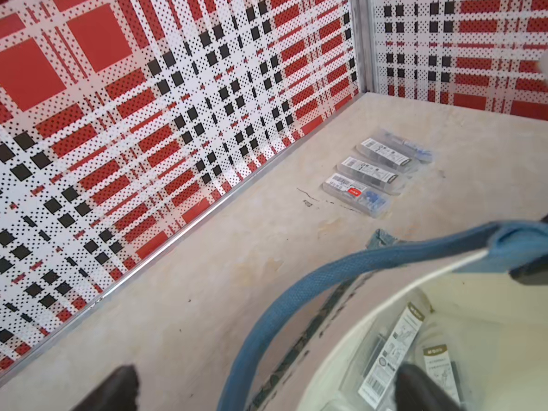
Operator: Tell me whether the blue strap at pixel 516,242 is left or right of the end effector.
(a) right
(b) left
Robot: (a) right
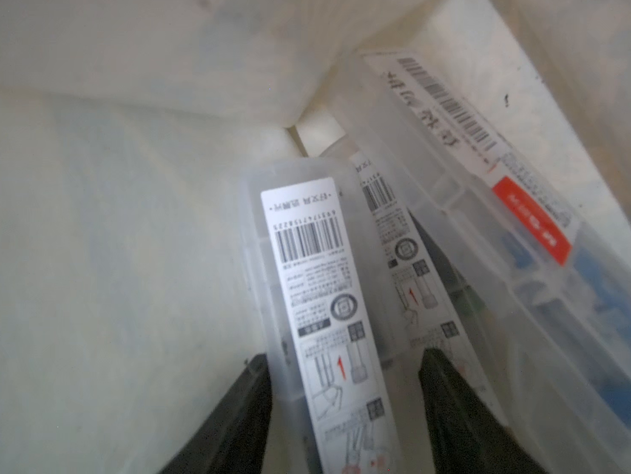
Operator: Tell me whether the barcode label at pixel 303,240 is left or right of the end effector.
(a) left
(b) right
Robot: (a) left
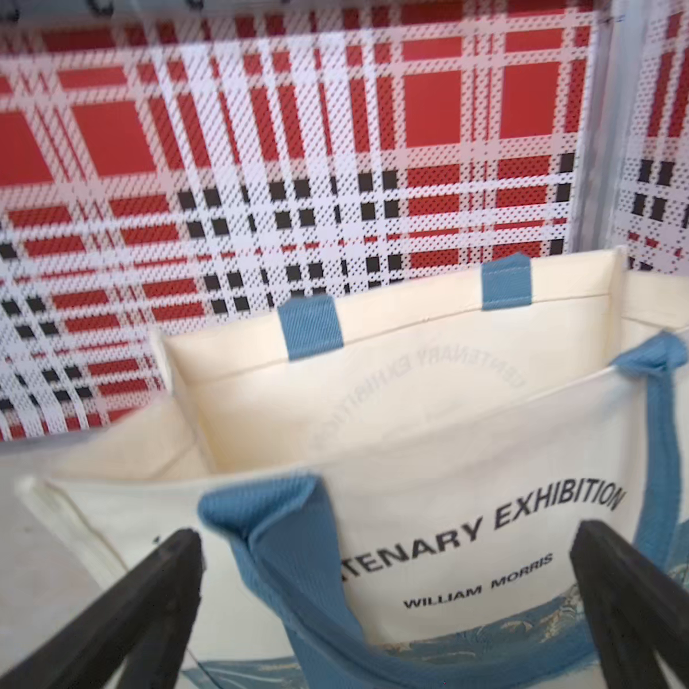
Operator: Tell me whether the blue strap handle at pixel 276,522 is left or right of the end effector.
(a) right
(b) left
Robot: (b) left
